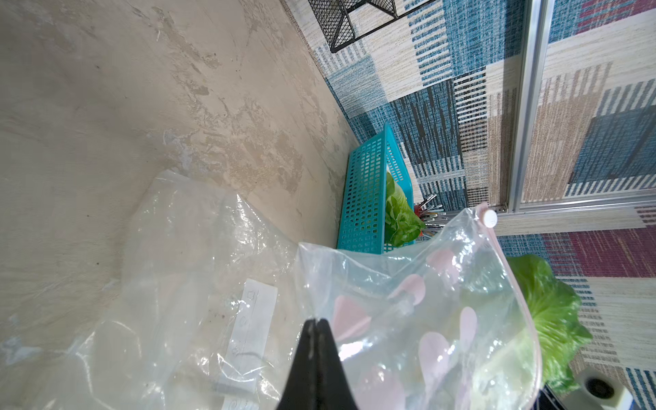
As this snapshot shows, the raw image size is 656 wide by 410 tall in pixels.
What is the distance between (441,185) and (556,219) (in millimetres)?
347

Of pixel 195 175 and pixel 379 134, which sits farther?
pixel 379 134

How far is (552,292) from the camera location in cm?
24.0

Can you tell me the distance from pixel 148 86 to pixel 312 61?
356 millimetres

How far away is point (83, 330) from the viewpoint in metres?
0.15

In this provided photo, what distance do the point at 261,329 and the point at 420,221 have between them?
43.3 cm

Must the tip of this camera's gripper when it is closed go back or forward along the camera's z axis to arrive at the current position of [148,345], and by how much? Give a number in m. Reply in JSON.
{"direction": "forward", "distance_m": 0.084}

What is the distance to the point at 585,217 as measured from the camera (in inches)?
27.12

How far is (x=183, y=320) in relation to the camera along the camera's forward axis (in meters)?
0.20

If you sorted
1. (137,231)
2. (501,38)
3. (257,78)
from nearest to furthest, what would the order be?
1. (137,231)
2. (257,78)
3. (501,38)

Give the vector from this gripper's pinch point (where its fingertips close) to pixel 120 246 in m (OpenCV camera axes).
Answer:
(-0.148, -0.017, 0.078)

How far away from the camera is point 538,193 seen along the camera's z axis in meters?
0.72

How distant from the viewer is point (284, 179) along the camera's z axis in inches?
13.62

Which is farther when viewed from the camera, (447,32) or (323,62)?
(323,62)

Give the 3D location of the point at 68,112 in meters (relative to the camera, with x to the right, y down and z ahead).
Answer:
(-0.172, -0.056, 0.159)

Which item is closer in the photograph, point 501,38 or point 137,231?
point 137,231

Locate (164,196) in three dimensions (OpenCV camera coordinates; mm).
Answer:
(-135, -2, 203)

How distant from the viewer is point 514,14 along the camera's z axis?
40.1 cm

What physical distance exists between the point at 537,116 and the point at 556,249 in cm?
42.1

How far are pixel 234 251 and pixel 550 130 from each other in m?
0.74

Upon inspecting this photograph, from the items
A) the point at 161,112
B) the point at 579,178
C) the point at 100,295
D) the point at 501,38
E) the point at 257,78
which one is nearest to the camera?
the point at 100,295

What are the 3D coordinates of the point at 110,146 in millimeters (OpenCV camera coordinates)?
(-159, -37, 176)

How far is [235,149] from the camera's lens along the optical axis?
0.905 feet

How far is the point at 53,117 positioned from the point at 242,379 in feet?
0.87

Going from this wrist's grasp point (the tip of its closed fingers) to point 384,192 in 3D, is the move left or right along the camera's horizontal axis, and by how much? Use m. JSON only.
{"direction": "right", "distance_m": 0.125}

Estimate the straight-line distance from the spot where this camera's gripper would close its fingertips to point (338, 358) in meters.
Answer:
0.02

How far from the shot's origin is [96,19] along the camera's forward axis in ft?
0.59
